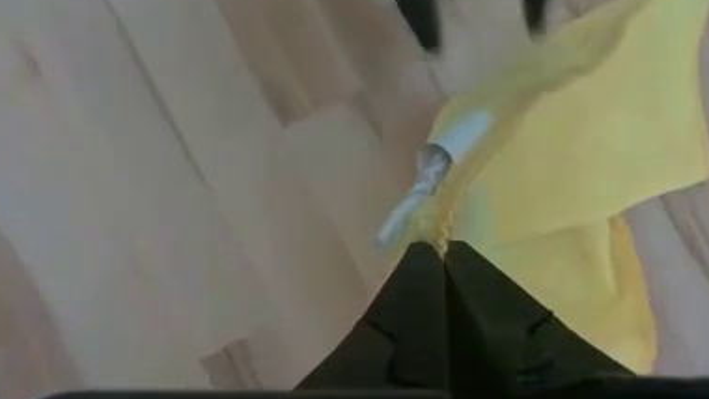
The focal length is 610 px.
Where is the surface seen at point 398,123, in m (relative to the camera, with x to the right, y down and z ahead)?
(0.022, -0.038, 0.296)

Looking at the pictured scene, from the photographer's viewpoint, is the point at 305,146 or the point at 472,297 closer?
the point at 472,297

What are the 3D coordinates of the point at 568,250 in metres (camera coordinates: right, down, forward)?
(0.102, 0.024, 0.288)

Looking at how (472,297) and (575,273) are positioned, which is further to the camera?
(575,273)

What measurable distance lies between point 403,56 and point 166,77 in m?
0.115

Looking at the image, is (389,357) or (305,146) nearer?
(389,357)

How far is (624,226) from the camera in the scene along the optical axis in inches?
12.01

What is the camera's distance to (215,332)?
0.297 m

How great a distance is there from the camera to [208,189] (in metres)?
0.293

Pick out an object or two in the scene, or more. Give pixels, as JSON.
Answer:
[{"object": "white tag", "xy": [428, 178]}]

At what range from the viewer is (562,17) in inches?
11.69

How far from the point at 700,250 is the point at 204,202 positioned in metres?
0.254

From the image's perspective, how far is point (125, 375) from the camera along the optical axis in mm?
296

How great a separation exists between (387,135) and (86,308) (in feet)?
0.543

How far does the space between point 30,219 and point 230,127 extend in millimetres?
103

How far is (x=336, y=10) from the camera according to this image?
0.955ft

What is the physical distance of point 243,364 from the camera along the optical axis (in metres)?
0.299

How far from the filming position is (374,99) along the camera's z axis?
295 millimetres
